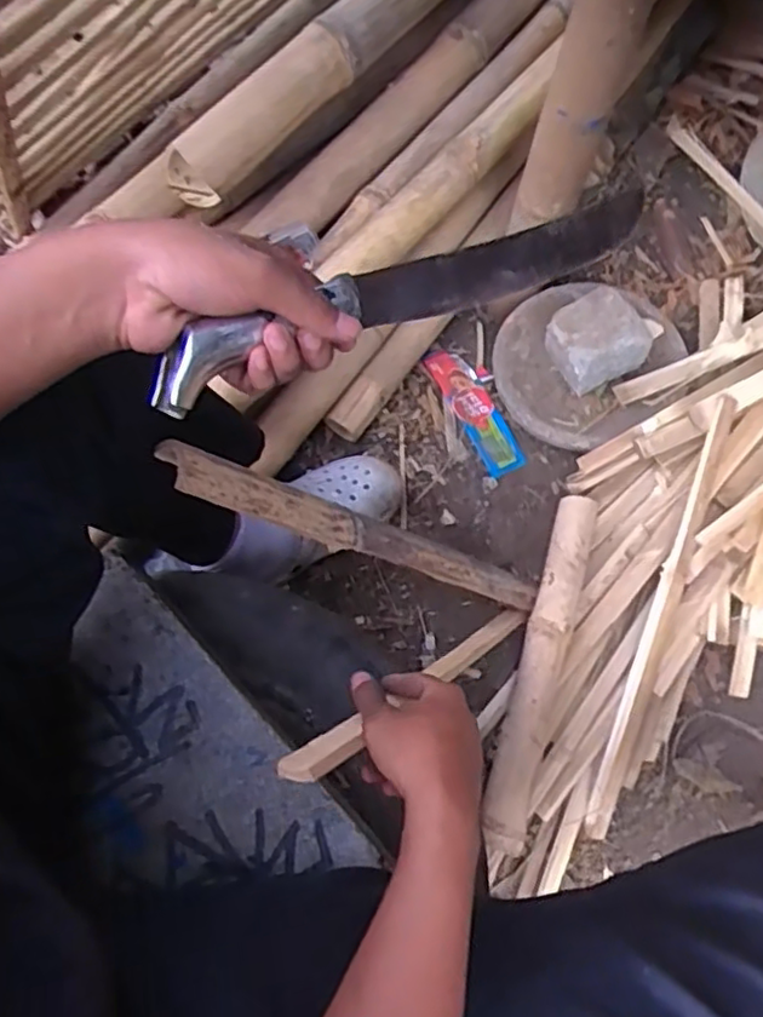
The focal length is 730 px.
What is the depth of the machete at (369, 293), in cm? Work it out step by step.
Edges: (155, 382), (644, 203)
True span ≈ 32.4 cm
Span in the image = √((644 - 155)² + (382 - 203)²) = 521 px
Depth = focal length · true span / span in the image = 730 · 32.4 / 521 = 45.4 cm
